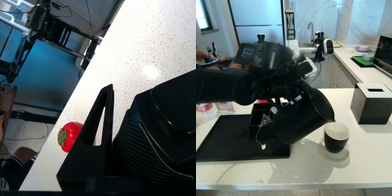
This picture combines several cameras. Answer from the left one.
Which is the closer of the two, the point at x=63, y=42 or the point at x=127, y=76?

the point at x=127, y=76

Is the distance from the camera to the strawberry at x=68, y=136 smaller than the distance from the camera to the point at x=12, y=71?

yep

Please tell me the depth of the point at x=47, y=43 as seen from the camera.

120.0 cm

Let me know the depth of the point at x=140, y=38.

42.4 cm

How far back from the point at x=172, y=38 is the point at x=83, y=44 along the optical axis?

124.3 cm

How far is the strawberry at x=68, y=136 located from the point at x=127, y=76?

20.1 cm

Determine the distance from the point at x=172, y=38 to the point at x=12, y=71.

104.0 cm

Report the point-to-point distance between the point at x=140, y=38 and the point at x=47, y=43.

90.9 cm

